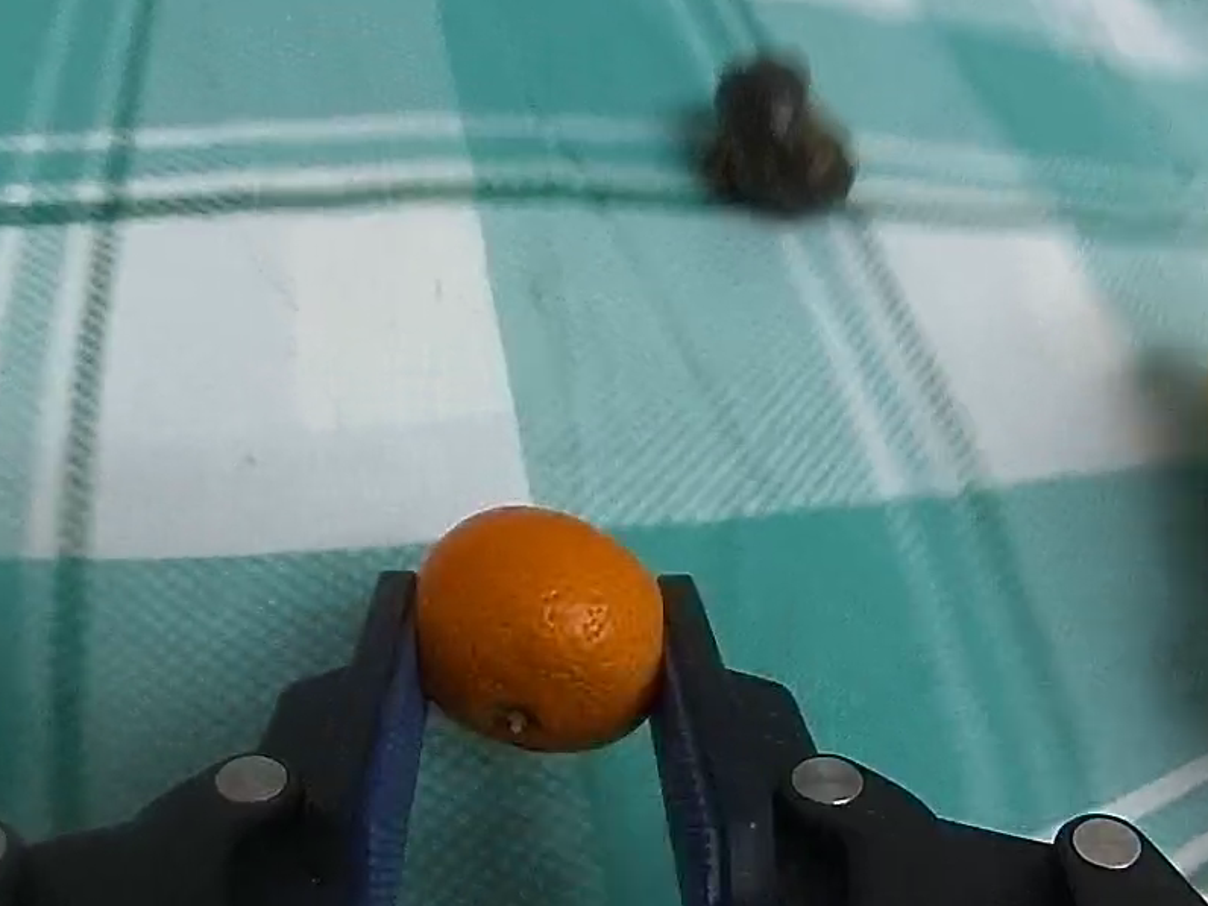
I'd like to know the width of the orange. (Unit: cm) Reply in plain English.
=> Maybe 2.9 cm.
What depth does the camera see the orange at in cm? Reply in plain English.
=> It's roughly 10.5 cm from the lens.
